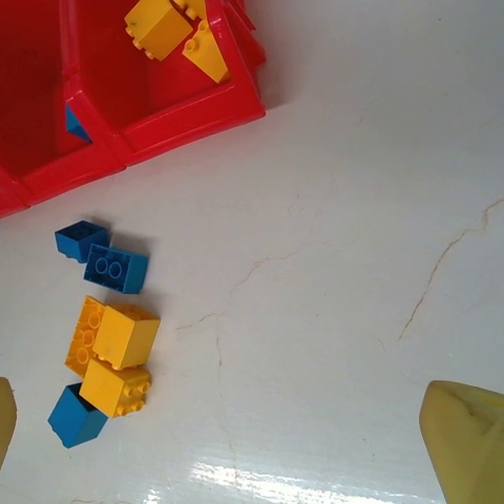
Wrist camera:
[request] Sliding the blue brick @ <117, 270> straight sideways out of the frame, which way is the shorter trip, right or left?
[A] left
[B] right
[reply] [A] left
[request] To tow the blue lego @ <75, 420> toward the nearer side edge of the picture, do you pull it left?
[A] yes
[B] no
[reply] [A] yes
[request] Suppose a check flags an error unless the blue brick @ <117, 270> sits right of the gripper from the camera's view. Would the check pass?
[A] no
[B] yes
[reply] [A] no
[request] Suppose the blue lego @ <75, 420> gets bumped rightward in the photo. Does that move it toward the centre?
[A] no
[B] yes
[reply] [B] yes
